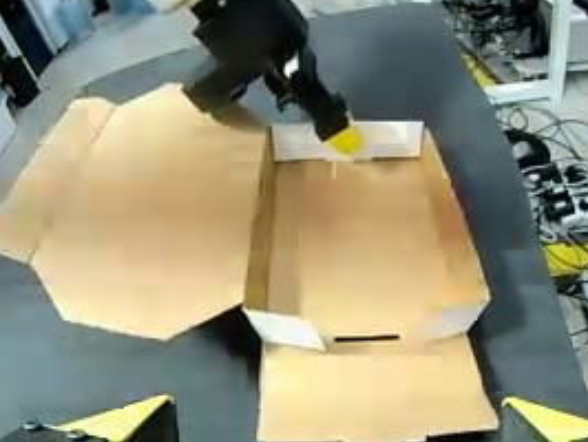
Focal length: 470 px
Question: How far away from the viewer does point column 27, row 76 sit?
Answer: The camera is 298.1 centimeters from point column 27, row 76.

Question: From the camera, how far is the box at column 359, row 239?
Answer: It's about 36.5 centimeters away.

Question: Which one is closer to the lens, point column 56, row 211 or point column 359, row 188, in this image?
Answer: That's point column 56, row 211.

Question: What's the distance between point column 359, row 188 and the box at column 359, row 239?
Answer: About 5.6 centimeters apart.

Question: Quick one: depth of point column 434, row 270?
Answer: Roughly 33.5 centimeters from the viewpoint.

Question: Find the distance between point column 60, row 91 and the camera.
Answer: Maybe 292.2 centimeters.

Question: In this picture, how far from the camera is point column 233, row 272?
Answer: The depth is 28.9 centimeters.

